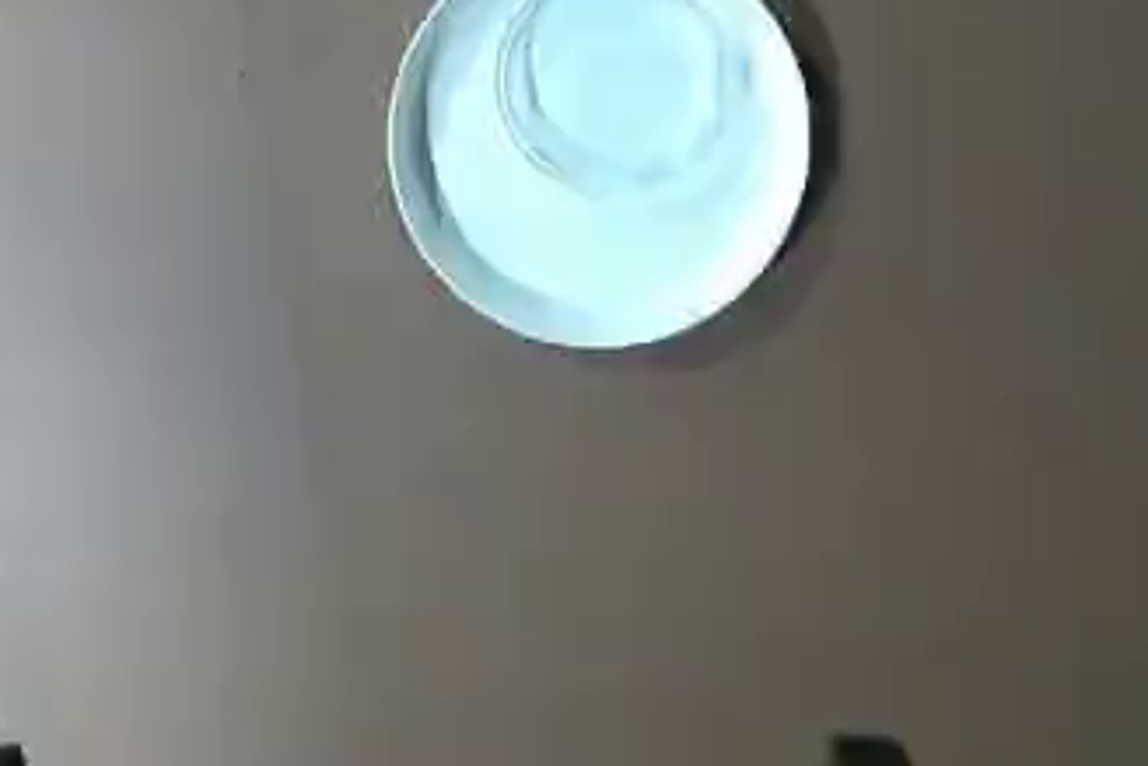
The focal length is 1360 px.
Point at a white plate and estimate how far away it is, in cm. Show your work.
Pixel: (600, 96)
Opposite edges: (390, 138), (806, 138)
Apparent size = 806 - 390 = 416 px
Real size ≈ 18.4 cm
Depth = focal length · real size / apparent size = 1360 · 18.4 / 416 = 60.2 cm
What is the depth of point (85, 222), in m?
0.631
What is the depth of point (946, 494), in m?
0.633
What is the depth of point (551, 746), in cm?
67.1
